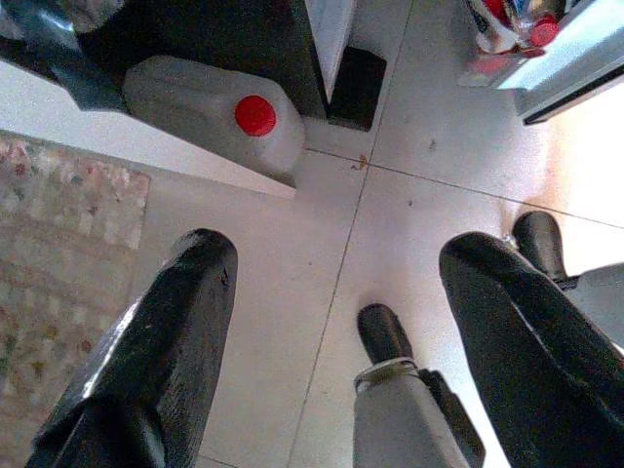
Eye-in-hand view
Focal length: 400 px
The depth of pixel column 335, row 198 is 66.9 cm.
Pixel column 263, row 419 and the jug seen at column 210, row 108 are 52.8 cm apart.
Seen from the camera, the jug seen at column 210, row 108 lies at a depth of 45.3 cm.
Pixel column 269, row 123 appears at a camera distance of 45.2 cm.
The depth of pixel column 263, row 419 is 69.5 cm.
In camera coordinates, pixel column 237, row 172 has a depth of 36.2 cm.
